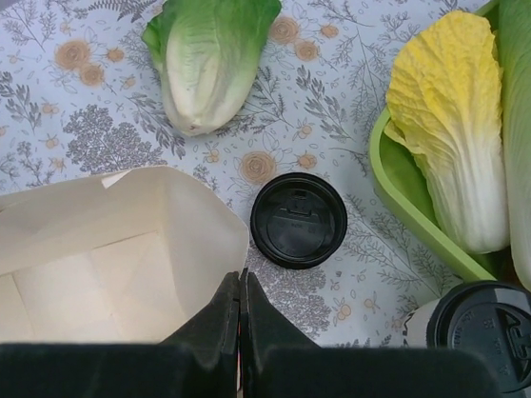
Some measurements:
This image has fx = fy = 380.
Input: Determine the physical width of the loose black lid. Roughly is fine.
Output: 98 millimetres
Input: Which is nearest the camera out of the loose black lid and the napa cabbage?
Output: the napa cabbage
